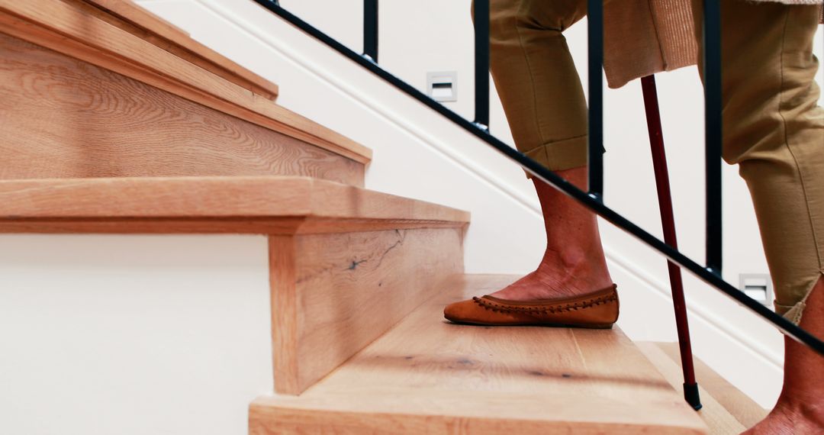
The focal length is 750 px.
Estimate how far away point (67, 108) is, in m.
0.89
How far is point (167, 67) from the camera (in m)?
1.00
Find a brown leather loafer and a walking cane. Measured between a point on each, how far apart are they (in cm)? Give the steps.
Brown leather loafer: at (539, 310), depth ≈ 101.2 cm
Walking cane: at (671, 236), depth ≈ 116.1 cm
Offset across the image ≈ 24.8 cm
Depth offset = 116.1 - 101.2 = 14.9 cm
Total distance = sqrt(offset across the image^2 + depth offset^2) = sqrt(24.8^2 + 14.9^2) = 28.9 cm
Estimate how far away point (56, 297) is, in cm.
74.2
